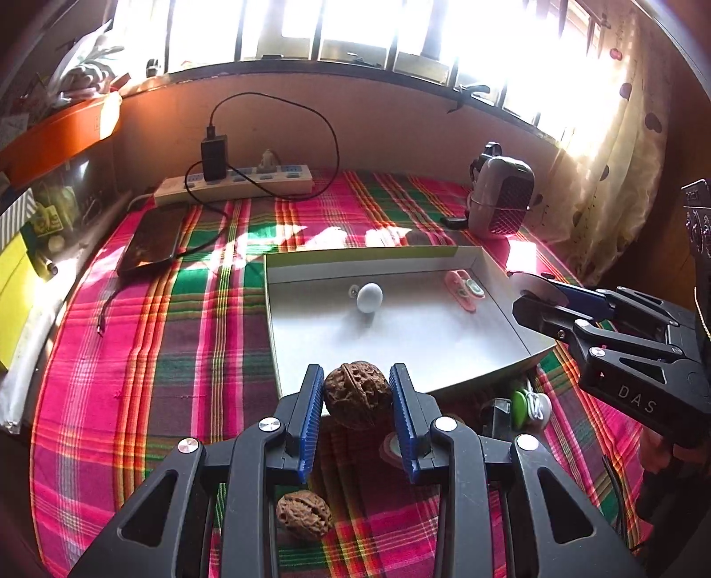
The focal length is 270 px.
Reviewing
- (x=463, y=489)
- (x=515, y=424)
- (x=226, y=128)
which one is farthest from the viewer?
(x=226, y=128)

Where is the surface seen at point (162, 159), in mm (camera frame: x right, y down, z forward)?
(-366, -270, 373)

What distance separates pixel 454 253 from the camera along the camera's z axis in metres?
0.29

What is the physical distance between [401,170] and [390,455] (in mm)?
543

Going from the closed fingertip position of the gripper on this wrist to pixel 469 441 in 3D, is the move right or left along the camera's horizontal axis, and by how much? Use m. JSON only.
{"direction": "right", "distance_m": 0.034}

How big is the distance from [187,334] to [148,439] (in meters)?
0.10

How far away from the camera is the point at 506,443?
6.9 centimetres

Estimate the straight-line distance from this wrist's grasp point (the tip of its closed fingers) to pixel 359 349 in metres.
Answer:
0.09

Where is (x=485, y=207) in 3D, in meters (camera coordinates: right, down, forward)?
(0.186, -0.135, 0.344)

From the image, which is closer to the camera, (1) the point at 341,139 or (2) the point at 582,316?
(2) the point at 582,316

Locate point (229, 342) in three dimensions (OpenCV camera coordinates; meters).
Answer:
(-0.101, 0.032, 0.201)

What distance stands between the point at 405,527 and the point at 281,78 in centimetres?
59.1

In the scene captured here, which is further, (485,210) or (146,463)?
(485,210)

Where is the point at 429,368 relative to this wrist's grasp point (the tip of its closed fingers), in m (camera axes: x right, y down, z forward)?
(0.061, 0.019, 0.082)

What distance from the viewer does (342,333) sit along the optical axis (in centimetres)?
22.4

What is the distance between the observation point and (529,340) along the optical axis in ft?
0.78

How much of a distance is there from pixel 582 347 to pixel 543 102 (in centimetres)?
74.2

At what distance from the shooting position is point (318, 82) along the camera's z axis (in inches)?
14.34

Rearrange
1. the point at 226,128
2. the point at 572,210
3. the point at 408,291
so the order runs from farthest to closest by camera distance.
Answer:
the point at 572,210, the point at 226,128, the point at 408,291

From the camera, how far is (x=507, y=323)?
263mm

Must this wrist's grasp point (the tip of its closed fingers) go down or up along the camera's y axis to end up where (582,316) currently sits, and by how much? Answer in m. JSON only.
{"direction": "up", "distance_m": 0.027}

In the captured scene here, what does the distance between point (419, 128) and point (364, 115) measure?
118 millimetres

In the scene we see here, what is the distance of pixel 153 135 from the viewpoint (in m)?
0.33

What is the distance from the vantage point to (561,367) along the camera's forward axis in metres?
0.23

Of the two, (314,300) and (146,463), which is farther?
(314,300)

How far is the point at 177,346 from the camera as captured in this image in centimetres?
18.8

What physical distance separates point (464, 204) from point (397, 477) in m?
0.49
